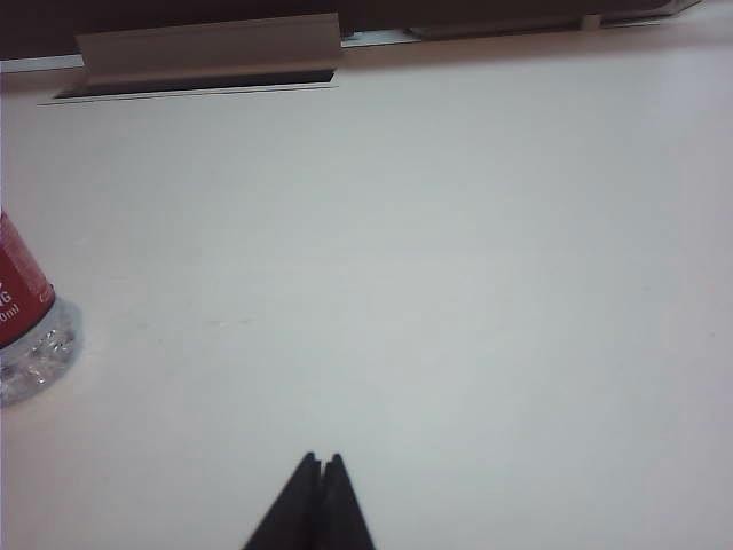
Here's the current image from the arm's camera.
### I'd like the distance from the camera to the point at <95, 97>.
Its depth is about 66.4 cm.

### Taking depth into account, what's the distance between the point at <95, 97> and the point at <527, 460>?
About 68.1 cm, straight-line.

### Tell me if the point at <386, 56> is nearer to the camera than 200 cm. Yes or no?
yes

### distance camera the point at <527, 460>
Somewhere near 21.6 cm.

